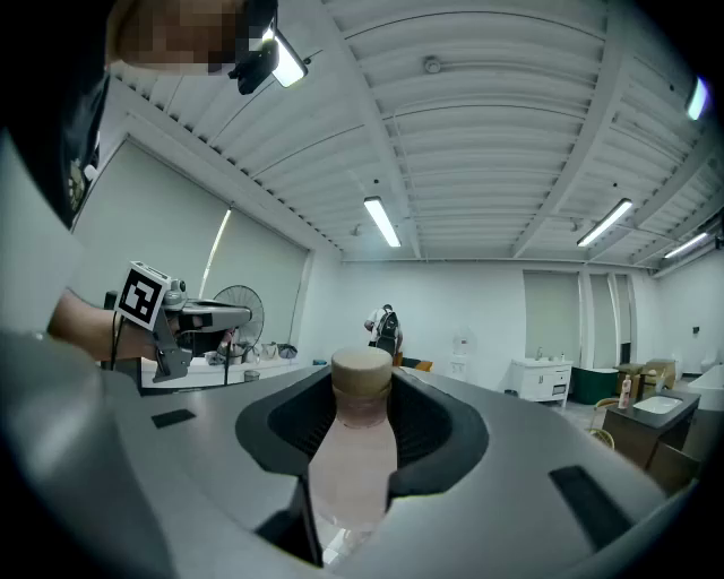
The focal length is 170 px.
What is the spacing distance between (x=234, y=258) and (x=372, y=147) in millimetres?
2465

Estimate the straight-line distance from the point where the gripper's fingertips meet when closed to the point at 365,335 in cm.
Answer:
391.8

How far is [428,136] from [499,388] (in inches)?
161.80

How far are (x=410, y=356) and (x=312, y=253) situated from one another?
119.31 inches

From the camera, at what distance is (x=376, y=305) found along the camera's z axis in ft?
12.966

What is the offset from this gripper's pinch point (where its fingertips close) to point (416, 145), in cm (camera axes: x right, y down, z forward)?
(55.7, -145.7, 130.3)

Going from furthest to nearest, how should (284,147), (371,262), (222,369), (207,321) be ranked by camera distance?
(371,262) > (222,369) > (284,147) > (207,321)

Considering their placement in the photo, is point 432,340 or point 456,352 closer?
point 456,352

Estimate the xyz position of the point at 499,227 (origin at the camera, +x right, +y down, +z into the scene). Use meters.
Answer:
(2.315, -0.959, 2.375)

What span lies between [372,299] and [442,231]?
2128 mm

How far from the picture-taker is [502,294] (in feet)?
9.493

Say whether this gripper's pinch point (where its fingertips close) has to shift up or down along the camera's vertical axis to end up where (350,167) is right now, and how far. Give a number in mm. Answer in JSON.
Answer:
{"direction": "up", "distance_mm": 1453}

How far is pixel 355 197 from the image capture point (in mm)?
2363

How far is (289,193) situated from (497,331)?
4446 millimetres

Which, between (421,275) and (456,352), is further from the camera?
(421,275)

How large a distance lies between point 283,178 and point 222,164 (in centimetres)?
87.6

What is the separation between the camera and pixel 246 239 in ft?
8.052

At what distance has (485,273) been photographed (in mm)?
3140

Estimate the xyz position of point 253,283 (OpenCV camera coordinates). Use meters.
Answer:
(-1.832, -0.023, 2.636)

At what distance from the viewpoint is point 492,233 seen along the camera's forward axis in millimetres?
2566

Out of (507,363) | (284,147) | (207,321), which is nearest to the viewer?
(207,321)

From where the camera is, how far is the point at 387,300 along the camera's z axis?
12.757 feet

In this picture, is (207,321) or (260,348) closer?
(207,321)

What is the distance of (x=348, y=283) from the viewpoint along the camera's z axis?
14.382ft

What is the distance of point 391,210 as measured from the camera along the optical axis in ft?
8.406

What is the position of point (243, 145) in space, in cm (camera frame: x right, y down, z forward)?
(-140.2, -165.3, 145.7)

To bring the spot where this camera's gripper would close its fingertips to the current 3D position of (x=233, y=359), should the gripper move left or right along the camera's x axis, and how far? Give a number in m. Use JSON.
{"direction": "left", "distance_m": 1.865}
